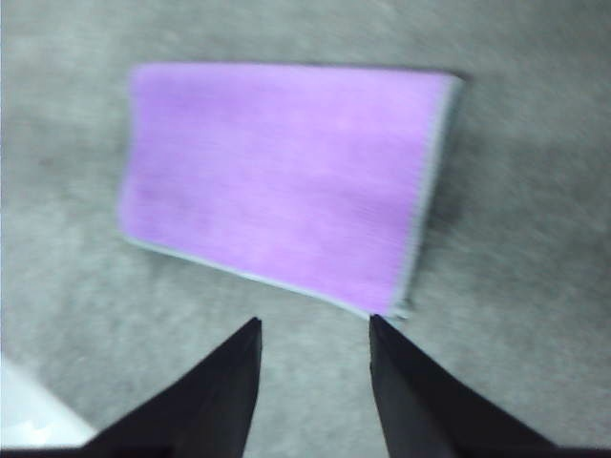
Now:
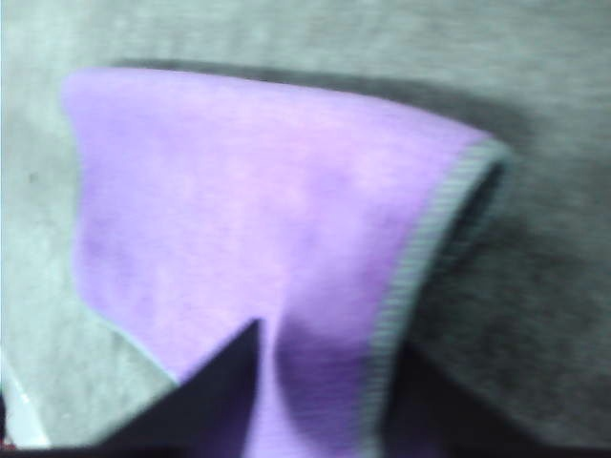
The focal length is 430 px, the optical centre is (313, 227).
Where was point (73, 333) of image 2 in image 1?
[96, 282]
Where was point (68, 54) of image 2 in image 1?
[103, 60]
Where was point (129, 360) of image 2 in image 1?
[170, 282]
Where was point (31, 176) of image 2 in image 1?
[43, 162]
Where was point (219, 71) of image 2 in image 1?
[268, 66]
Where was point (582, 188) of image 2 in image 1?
[487, 105]
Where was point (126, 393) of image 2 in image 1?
[165, 310]
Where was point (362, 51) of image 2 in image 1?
[374, 51]
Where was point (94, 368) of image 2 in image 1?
[125, 303]
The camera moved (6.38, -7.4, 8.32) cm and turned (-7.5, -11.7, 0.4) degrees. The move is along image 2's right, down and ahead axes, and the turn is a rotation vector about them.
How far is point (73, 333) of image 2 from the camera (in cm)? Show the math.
In image 1: (96, 282)
Lens distortion: small
With the camera's turn undone = (96, 282) rotated by (7.5, 11.7, -0.4) degrees = (199, 224)
Disparity in x = 199 − 73 = 126 px
Pixels from centre = 199 − 313 = -114 px
Depth = (focal length × move right − pixels from centre × move ahead) ÷ disparity = (430 × 6.38 − (-114) × 8.32) ÷ 126 = (2743.4 − (-948.48)) ÷ 126 = 3691.88 ÷ 126 = 29.3 cm
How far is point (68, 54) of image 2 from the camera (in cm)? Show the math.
In image 1: (103, 60)
Lens distortion: small
With the camera's turn undone = (103, 60) rotated by (7.5, 11.7, -0.4) degrees = (193, 8)
Disparity in x = 193 − 68 = 125 px
Pixels from centre = 193 − 313 = -120 px
Depth = (focal length × move right − pixels from centre × move ahead) ÷ disparity = (430 × 6.38 − (-120) × 8.32) ÷ 125 = (2743.4 − (-998.4)) ÷ 125 = 3741.8 ÷ 125 = 29.9 cm
